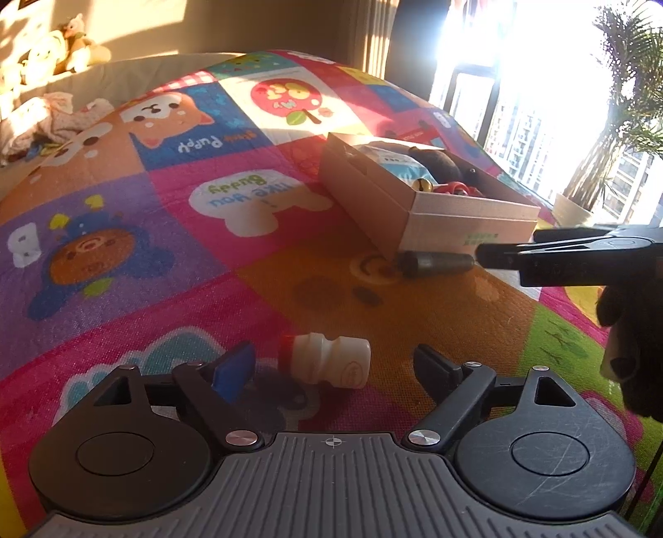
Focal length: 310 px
Is the cylinder closer to the camera or farther from it than the bottle?

farther

Against the box at column 468, row 215, is the bottle nearer to or farther from the camera? Reply closer or farther.

closer

To place the cylinder at the bottle, which direction across the image would it travel, left or right?

left

left or right: which way does the box at column 468, row 215 go to reach the bottle?

left

in the picture, is the box at column 468, row 215 down or up relative to the bottle?

up

